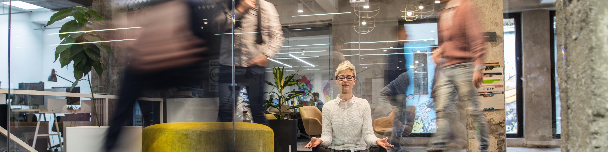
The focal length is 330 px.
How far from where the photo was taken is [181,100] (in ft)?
5.08

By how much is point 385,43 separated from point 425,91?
0.77 m

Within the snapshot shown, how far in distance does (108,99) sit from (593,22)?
201 cm

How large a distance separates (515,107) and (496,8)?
152 centimetres

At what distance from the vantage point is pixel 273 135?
1784 mm

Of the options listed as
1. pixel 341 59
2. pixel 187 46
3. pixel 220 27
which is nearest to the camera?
pixel 187 46

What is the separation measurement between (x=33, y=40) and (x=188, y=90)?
4.32ft

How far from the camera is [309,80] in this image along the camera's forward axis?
3.95 m

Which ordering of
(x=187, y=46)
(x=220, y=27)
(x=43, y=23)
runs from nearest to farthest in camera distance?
1. (x=187, y=46)
2. (x=220, y=27)
3. (x=43, y=23)

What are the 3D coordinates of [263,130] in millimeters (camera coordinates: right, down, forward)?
(-214, 287, 1715)

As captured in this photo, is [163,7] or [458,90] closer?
[163,7]

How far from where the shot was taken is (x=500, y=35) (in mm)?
3812

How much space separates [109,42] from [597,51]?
6.88 ft

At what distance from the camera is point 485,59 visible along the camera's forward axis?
3.80 metres

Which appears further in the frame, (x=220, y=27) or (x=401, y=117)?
(x=401, y=117)

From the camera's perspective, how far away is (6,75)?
7.00 ft

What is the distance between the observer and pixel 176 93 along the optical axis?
149 centimetres

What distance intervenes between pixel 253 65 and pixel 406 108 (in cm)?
263

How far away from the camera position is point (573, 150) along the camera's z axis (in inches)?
25.0

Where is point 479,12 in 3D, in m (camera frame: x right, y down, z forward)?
(1.98, -0.72, 3.68)

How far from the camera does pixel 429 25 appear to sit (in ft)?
13.2

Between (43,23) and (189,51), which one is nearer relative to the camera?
(189,51)

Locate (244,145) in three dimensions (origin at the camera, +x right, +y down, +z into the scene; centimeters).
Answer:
(-30, 36, 166)
